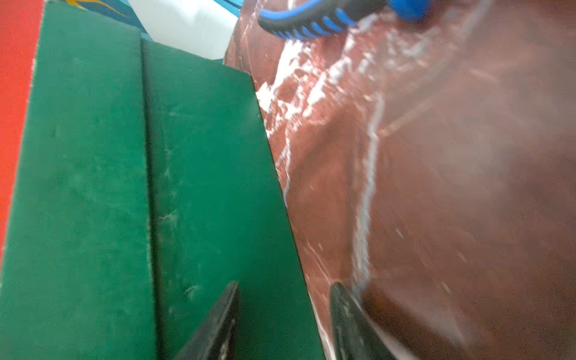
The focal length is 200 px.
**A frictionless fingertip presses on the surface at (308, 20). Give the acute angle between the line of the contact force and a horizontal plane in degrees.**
44

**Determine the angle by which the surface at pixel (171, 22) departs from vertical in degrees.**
4

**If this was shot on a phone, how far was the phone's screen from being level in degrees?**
51

